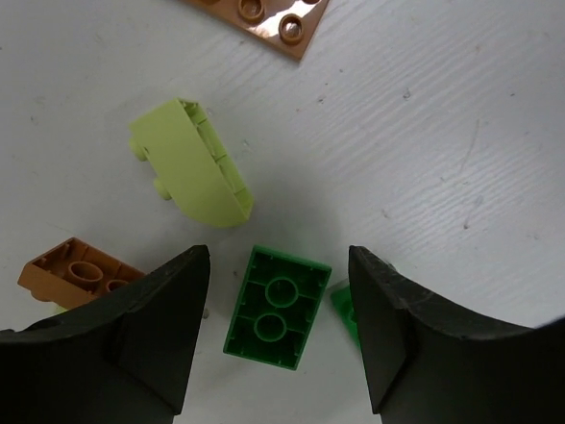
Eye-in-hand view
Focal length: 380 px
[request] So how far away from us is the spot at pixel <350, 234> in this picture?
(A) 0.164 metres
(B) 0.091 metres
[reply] A
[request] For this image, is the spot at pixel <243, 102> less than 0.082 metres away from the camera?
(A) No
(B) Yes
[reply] A
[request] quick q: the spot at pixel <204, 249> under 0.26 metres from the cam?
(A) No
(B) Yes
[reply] B
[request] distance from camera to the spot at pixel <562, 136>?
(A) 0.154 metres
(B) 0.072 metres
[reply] A
